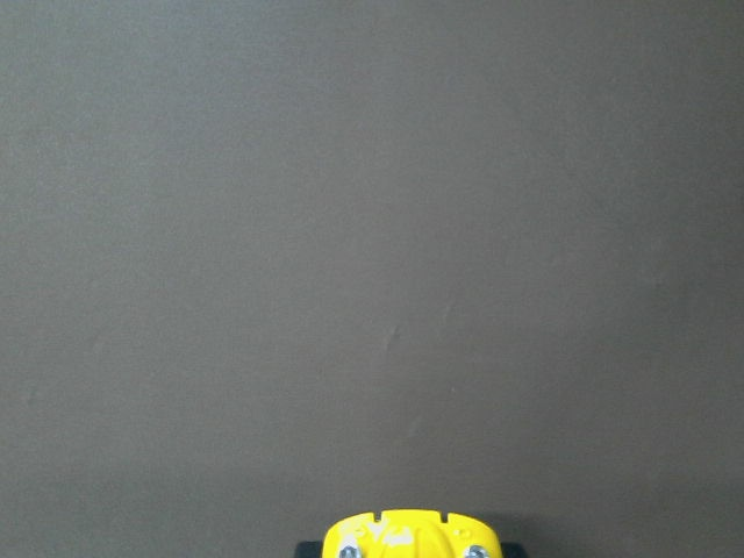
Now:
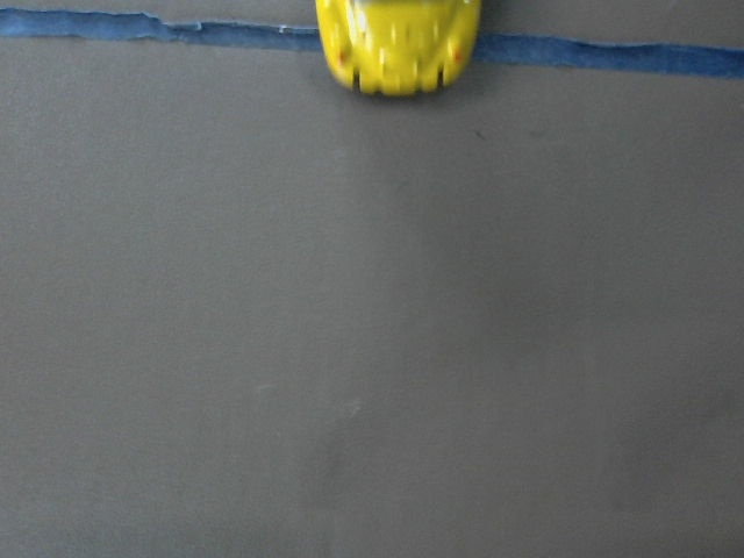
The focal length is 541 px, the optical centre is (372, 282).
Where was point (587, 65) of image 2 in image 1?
out of view
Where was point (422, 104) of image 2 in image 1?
out of view
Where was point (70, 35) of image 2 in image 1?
out of view
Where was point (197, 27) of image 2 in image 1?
out of view
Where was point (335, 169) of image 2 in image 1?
out of view
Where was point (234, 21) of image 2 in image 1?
out of view
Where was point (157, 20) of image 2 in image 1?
out of view
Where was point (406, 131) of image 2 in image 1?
out of view
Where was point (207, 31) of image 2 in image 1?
out of view
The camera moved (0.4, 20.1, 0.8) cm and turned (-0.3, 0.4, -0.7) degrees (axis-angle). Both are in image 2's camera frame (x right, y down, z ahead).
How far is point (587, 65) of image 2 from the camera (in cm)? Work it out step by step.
Same point in image 1: out of view, so can't triangulate
Depth by eye ≈ 17.1 cm
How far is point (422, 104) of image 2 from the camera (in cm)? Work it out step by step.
Same point in image 1: out of view, so can't triangulate
Depth by eye ≈ 17.0 cm
